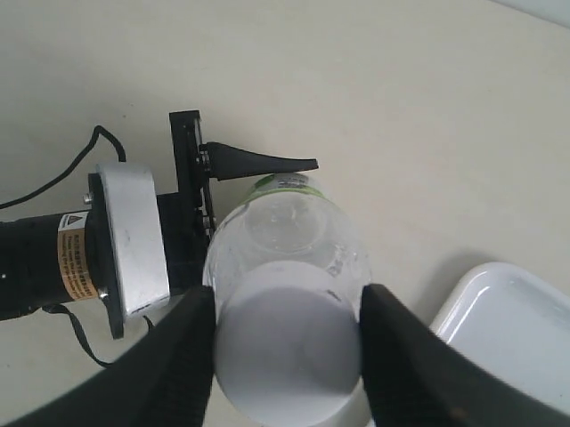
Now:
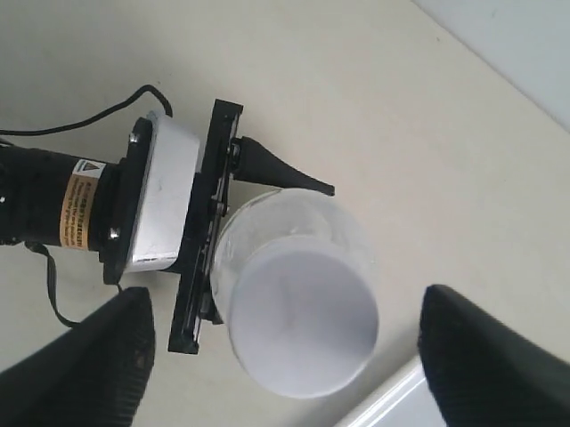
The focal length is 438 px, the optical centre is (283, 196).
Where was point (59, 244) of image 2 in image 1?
[71, 299]
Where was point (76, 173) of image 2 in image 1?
[61, 229]
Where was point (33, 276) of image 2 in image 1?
[68, 333]
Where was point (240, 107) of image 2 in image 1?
[196, 112]
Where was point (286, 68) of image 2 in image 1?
[238, 58]
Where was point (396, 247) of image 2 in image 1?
[399, 198]
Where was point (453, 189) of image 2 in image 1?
[439, 122]
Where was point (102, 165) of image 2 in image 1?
[85, 213]
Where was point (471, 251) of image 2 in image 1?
[475, 177]
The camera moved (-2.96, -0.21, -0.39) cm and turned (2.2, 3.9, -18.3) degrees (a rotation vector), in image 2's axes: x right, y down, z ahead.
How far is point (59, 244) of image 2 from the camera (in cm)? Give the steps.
Same point in image 1: (71, 299)
Lens distortion: small
Without the rotation = (71, 299) rotated by (-2.2, -3.9, 18.3) degrees = (6, 241)
Shift in x = 6 − 59 = -53 px
Pixels from centre = 6 − 283 = -277 px
Depth = (focal length × move right − pixels from centre × move ahead) ÷ shift = (438 × (-2.96) − (-277) × (-0.39)) ÷ (-53) = (-1296.48 − 108.03) ÷ (-53) = -1404.51 ÷ (-53) = 26.5 cm
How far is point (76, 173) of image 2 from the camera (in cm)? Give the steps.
Same point in image 1: (61, 229)
Lens distortion: small
Without the rotation = (61, 229) rotated by (-2.2, -3.9, 18.3) degrees = (21, 168)
Shift in x = 21 − 76 = -55 px
Pixels from centre = 21 − 283 = -262 px
Depth = (focal length × move right − pixels from centre × move ahead) ÷ shift = (438 × (-2.96) − (-262) × (-0.39)) ÷ (-55) = (-1296.48 − 102.18) ÷ (-55) = -1398.66 ÷ (-55) = 25.4 cm
